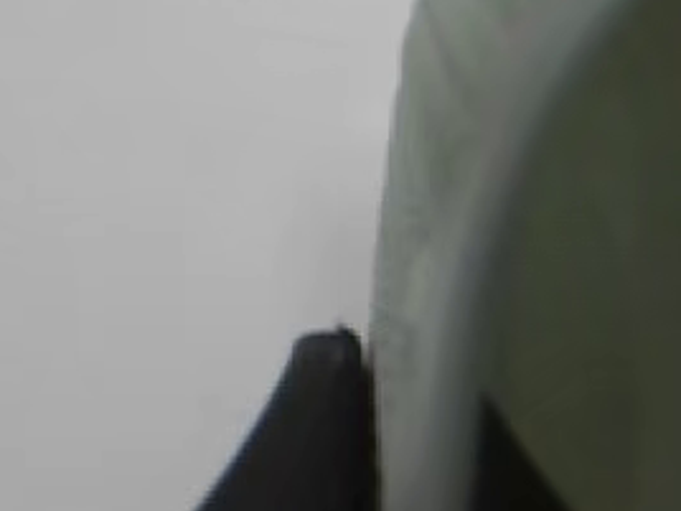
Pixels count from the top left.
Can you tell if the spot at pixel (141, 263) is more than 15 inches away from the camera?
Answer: No
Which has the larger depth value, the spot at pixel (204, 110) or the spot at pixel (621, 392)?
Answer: The spot at pixel (204, 110)
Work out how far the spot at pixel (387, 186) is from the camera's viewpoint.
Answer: 9.5 inches
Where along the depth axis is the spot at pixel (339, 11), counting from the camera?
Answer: 9.4 inches
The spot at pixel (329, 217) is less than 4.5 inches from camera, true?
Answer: No
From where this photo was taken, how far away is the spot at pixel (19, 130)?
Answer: 10.2 inches
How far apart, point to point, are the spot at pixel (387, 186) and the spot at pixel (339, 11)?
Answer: 1.4 inches
